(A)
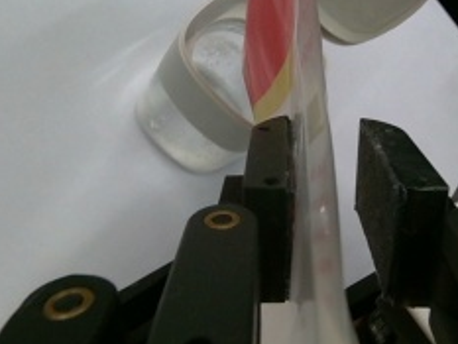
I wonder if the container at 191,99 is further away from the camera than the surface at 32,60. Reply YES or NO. NO
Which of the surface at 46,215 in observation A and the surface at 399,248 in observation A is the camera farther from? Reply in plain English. The surface at 46,215 in observation A, I'd say.
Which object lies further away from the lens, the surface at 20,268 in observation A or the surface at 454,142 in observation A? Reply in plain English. I think the surface at 454,142 in observation A.
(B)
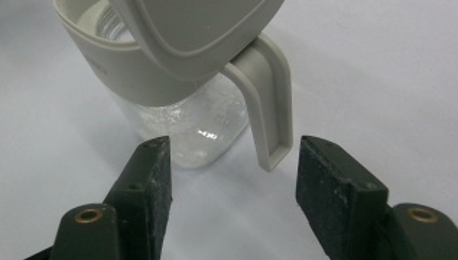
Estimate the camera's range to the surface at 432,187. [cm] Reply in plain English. The surface at 432,187 sits about 17.1cm away.
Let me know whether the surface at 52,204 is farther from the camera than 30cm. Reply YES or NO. NO
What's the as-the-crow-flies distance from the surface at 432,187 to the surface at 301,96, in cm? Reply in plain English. roughly 9.2cm
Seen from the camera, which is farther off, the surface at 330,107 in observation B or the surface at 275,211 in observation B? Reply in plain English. The surface at 330,107 in observation B is more distant.
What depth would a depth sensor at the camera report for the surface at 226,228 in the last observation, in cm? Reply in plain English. Close to 17.3cm.
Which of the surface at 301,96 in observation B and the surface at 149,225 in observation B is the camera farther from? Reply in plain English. Looks like the surface at 301,96 in observation B.
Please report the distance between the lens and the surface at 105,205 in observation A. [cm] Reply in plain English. About 27.4cm.
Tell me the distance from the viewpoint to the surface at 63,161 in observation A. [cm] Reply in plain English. Looks like 27.0cm.
